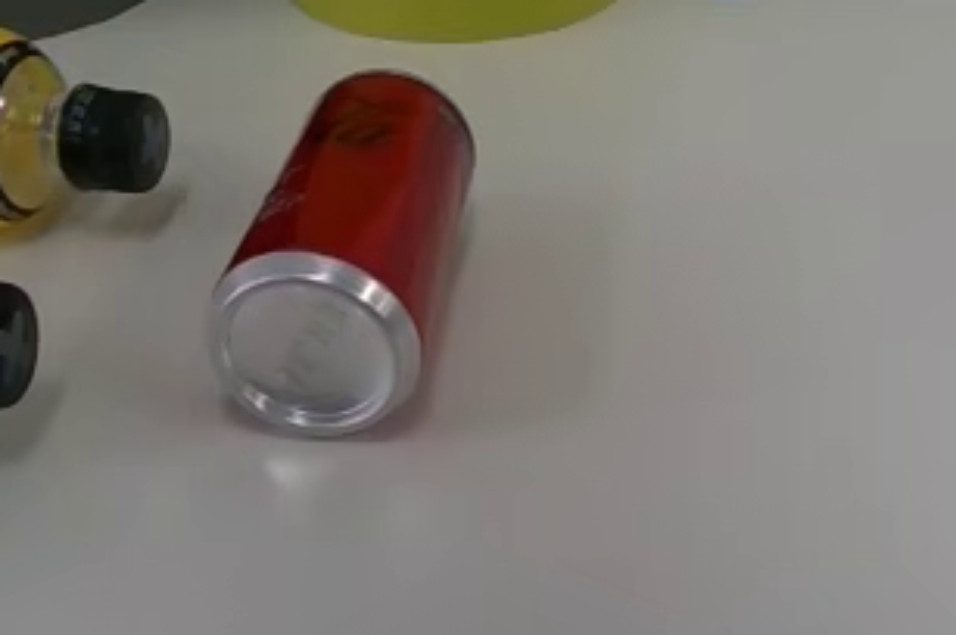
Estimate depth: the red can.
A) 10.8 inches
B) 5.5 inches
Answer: A
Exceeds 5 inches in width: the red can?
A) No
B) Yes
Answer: A
